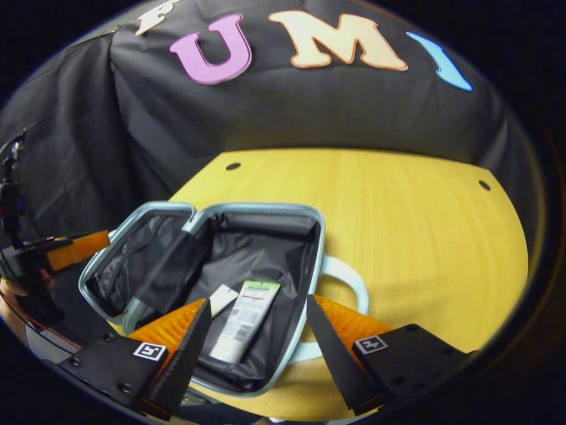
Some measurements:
<question>Is the white skin care tube seen at 243,321 further back in the scene than the yellow table seen at 410,237?</question>
<answer>no</answer>
<question>Tell which is farther away: the pale blue suitcase seen at 315,249 or the point at 211,114.</question>
<answer>the point at 211,114</answer>
<question>I need to know if the point at 257,305 is closer than 40 cm to the camera.</question>
<answer>yes</answer>
<question>Find the depth of the point at 337,135. In centimetres, please.</question>
<answer>about 55.5 cm</answer>
<question>Between the pale blue suitcase seen at 315,249 and the white skin care tube seen at 243,321, how far is it? In centimetres, please.</question>
<answer>about 14.5 cm</answer>
